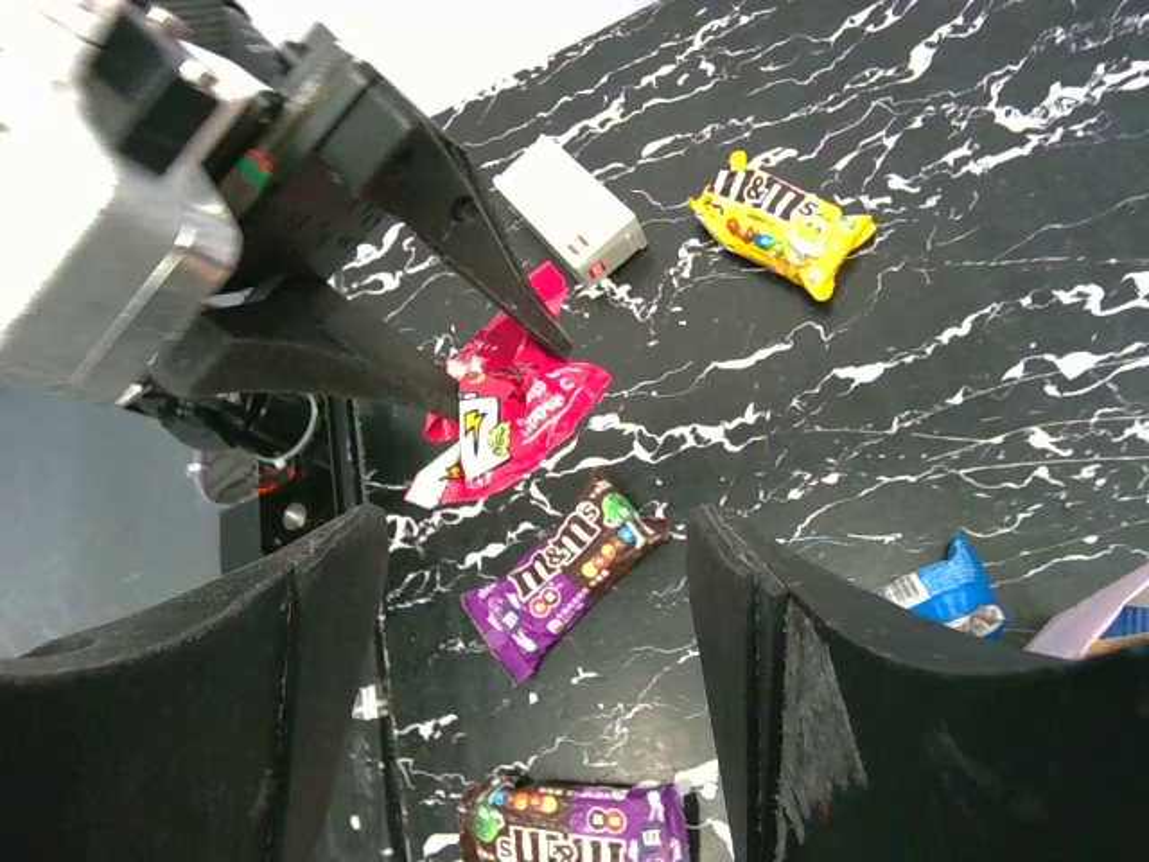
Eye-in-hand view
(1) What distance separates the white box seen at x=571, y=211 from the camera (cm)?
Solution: approximately 49.5cm
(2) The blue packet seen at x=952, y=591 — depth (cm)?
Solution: approximately 33.4cm
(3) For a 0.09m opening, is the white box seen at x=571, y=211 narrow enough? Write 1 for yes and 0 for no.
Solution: 1
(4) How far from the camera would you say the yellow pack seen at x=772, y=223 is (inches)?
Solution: approximately 17.6in
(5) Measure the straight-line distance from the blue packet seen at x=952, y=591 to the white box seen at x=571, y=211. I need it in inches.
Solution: approximately 13.2in
